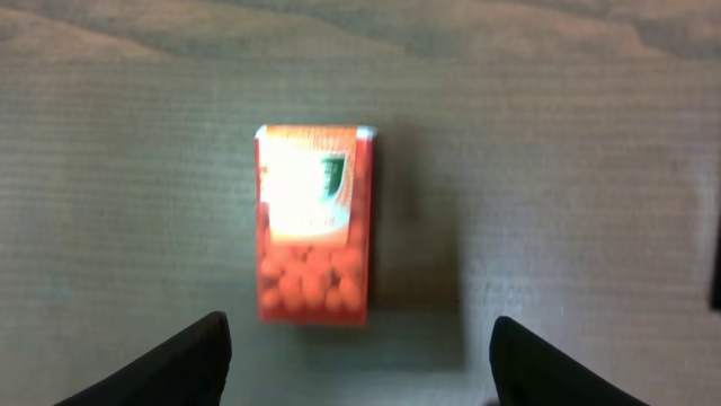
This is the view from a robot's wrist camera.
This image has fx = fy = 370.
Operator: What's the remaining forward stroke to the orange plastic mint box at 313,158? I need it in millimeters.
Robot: 39 mm
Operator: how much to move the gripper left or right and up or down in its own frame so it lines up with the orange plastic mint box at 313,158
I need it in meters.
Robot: 0.015 m left and 0.036 m up
